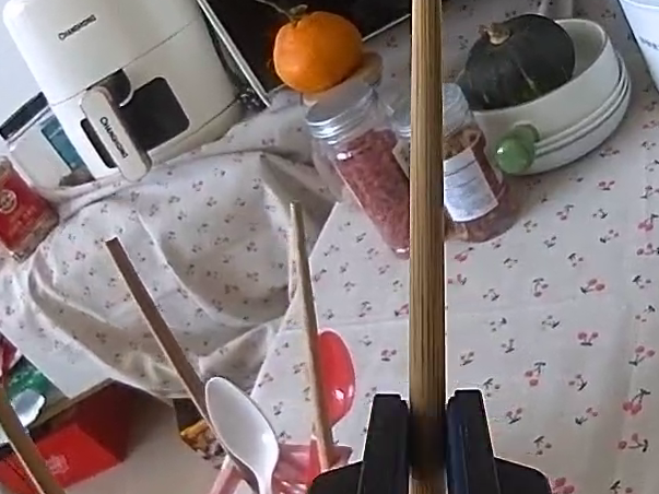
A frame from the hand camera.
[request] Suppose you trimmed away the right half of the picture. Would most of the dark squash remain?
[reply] no
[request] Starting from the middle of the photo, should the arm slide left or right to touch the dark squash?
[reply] right
